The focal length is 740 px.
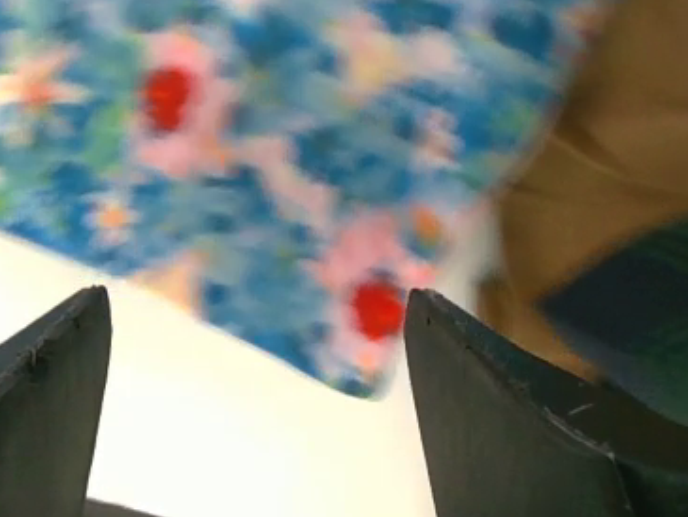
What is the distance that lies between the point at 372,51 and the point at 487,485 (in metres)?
0.170

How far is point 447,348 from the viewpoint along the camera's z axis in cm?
12.4

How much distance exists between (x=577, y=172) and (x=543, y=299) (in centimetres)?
4.3

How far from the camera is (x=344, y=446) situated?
293 millimetres

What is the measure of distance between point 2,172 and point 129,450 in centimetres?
12.1

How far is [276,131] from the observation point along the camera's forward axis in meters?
0.248

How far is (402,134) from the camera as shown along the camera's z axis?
0.246 metres

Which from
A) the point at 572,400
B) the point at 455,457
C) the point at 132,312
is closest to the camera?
the point at 572,400

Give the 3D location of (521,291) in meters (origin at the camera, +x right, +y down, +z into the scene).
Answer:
(0.061, 0.011, 0.265)

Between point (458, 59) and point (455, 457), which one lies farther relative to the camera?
point (458, 59)

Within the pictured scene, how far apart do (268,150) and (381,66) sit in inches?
1.84

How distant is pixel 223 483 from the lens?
297mm

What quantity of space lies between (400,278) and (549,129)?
0.230 feet

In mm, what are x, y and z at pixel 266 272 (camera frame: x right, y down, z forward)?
(-27, 4, 249)

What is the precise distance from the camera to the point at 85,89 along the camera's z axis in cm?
24.6

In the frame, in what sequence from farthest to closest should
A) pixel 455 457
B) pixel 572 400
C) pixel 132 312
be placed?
pixel 132 312 → pixel 455 457 → pixel 572 400

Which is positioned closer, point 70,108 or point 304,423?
point 70,108

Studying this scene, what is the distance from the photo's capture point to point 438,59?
0.243m

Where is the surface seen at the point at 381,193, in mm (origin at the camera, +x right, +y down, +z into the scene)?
(12, -23, 247)

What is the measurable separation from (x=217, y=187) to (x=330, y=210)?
0.130 feet

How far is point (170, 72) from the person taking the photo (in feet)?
0.805

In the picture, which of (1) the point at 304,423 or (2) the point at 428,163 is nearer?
(2) the point at 428,163

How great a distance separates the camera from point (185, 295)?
9.81 inches
